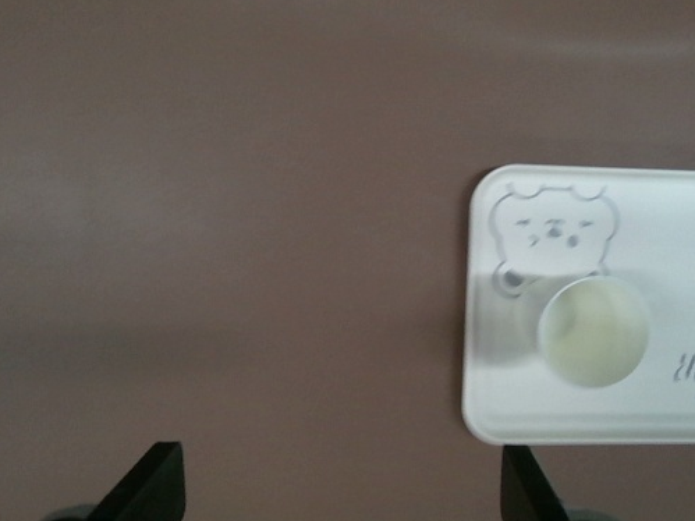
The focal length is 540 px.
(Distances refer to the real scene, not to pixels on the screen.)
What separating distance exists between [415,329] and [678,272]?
0.720 feet

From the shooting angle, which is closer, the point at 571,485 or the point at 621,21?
the point at 621,21

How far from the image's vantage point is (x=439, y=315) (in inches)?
16.75

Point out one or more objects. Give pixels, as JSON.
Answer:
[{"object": "cup", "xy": [595, 333]}]

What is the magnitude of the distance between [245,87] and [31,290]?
227 mm

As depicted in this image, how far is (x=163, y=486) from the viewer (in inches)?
5.51

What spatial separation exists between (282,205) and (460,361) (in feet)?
0.614

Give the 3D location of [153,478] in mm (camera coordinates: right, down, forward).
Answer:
(-48, 54, 134)

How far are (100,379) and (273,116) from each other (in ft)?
0.804

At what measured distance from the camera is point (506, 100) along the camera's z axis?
1.354 feet

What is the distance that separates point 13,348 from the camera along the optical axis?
0.428 metres

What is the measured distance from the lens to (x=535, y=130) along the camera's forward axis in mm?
414

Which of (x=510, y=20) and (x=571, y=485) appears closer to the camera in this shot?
(x=510, y=20)

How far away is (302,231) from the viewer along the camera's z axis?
421 mm

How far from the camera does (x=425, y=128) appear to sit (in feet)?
1.360

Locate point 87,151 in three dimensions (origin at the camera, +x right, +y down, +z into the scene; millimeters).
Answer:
(-195, -82, 416)

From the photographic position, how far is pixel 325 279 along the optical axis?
1.389ft
